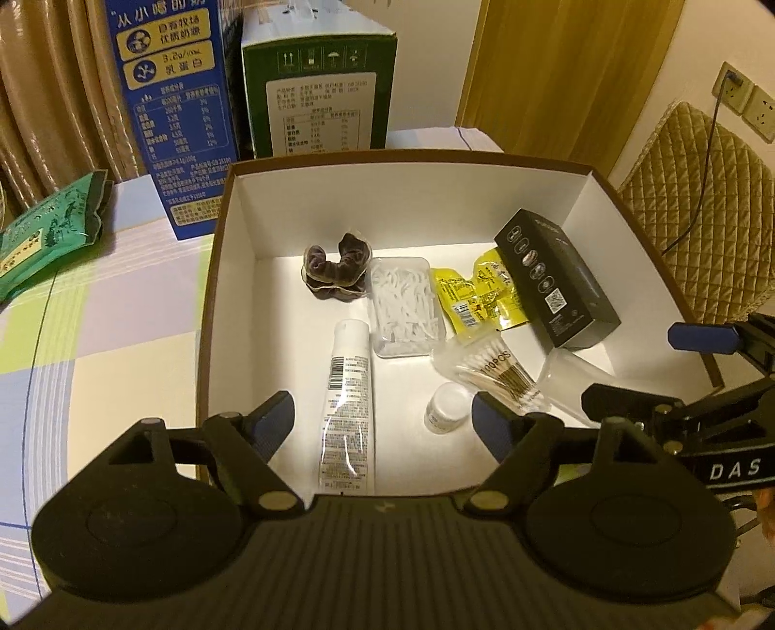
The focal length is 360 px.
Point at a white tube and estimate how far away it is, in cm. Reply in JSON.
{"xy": [348, 402], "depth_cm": 25.5}
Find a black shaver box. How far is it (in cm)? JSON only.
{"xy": [557, 278], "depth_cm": 27.9}
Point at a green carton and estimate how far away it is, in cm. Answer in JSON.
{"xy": [319, 92], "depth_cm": 26.0}
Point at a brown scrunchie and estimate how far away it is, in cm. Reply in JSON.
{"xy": [333, 269], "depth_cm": 30.2}
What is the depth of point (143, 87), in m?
0.202
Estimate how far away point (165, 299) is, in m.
0.310
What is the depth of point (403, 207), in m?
0.318
